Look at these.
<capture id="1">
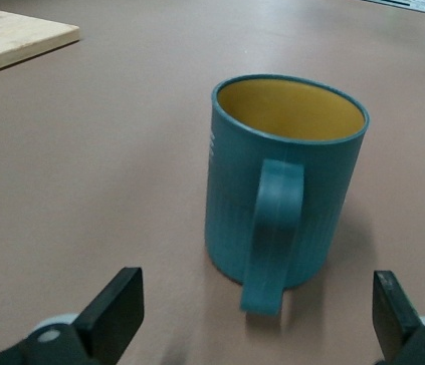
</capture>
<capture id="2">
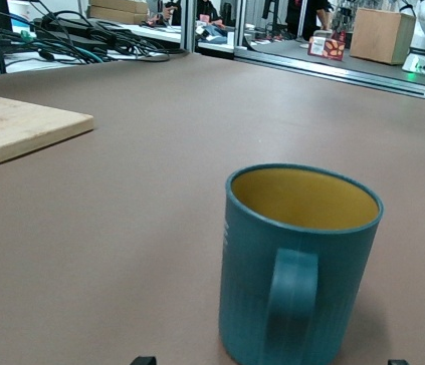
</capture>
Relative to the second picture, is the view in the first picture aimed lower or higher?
lower

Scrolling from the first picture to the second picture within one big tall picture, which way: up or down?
up

